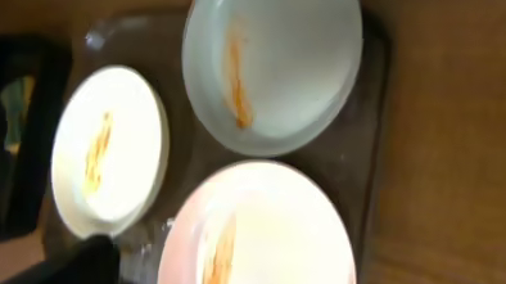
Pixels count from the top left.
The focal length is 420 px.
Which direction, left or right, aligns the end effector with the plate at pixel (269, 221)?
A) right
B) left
B
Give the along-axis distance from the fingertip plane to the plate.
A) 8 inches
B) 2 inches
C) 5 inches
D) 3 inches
A
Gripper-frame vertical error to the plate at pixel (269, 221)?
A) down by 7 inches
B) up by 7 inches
A
